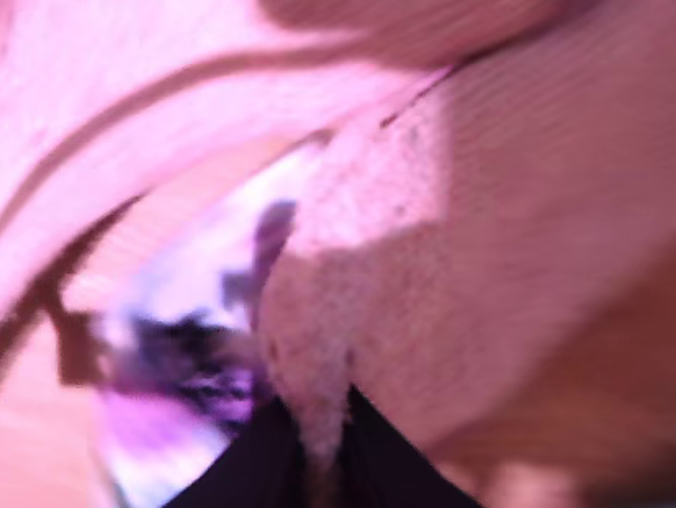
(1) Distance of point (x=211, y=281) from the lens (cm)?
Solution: 15.4 cm
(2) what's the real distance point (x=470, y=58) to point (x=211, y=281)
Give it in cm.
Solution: 7.0 cm
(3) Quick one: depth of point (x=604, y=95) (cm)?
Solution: 15.4 cm
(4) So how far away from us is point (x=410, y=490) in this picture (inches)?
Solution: 3.6 in
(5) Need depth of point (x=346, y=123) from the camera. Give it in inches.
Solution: 5.9 in
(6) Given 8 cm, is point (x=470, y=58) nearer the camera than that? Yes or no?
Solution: no
